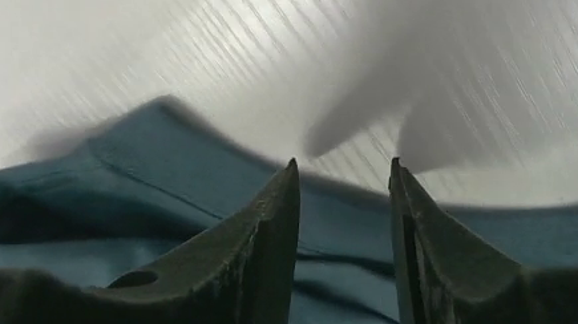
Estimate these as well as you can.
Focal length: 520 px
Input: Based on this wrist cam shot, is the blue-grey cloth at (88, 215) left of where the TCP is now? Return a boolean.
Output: true
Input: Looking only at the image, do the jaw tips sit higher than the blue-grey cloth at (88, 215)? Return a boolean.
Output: true
